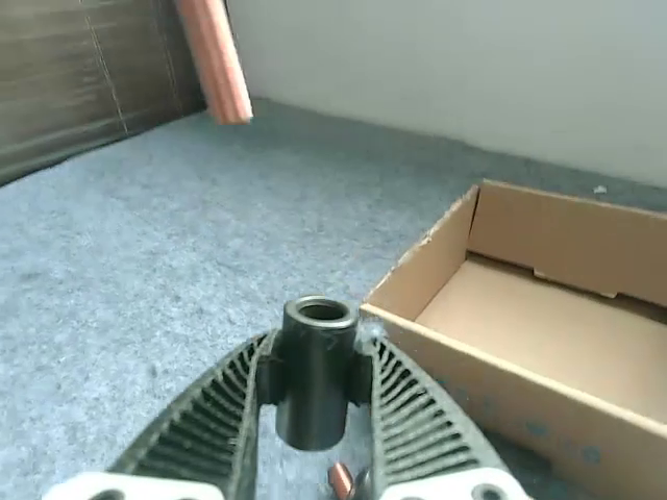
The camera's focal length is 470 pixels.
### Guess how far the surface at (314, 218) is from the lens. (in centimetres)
41.5 cm or so.

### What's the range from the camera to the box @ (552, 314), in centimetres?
Close to 28.9 cm.

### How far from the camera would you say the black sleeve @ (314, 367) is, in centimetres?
About 11.1 cm.

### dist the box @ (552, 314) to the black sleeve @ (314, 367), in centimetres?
It's about 22.3 cm.

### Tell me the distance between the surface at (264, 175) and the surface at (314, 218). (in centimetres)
Around 11.5 cm.

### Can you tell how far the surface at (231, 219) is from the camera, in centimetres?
I'd say 42.8 cm.

